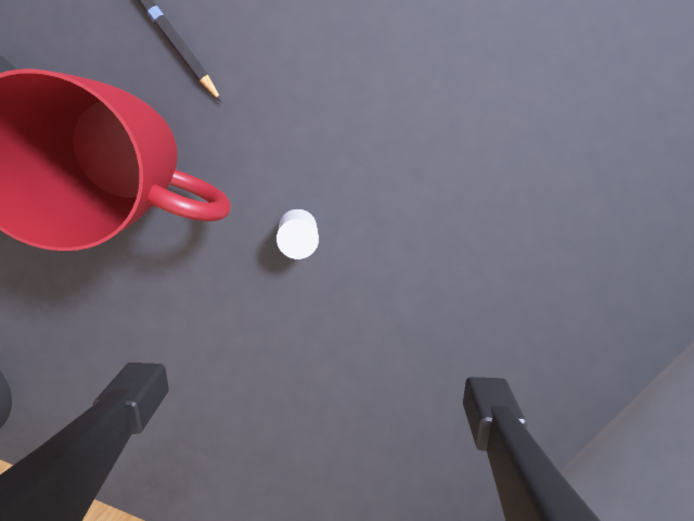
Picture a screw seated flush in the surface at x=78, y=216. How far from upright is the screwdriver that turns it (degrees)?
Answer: 86
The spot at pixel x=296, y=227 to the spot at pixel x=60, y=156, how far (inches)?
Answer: 6
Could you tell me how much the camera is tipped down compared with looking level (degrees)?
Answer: 70
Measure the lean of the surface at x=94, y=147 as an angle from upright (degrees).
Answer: 90
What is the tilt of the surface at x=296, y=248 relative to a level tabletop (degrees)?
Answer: 0
